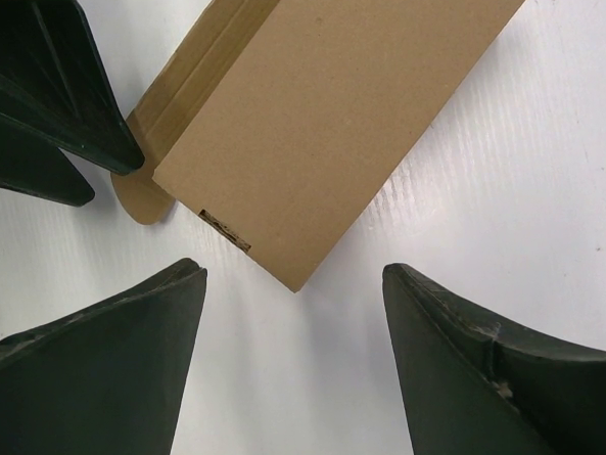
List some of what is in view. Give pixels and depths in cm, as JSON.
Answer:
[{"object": "box", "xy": [332, 109], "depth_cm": 18.4}]

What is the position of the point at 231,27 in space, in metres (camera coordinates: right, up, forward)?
(-0.040, 0.110, 0.216)

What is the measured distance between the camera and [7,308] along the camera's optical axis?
0.262m

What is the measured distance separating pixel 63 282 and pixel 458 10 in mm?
275

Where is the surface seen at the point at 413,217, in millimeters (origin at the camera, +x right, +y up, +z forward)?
(64, 6, 236)

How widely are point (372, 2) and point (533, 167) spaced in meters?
0.131

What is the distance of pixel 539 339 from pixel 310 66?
0.492 feet

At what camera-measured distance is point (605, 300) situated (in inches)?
9.05

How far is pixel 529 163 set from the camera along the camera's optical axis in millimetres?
228

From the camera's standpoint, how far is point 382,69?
0.181 m

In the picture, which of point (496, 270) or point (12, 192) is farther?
point (12, 192)

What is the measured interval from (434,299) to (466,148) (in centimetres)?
15.6

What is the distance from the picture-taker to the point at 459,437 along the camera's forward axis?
0.082 metres

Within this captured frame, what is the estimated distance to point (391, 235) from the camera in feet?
0.779

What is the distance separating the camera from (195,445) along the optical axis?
0.846 feet

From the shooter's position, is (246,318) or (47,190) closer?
(47,190)

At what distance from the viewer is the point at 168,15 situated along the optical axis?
24.1 centimetres

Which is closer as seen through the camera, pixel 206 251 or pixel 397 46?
pixel 397 46
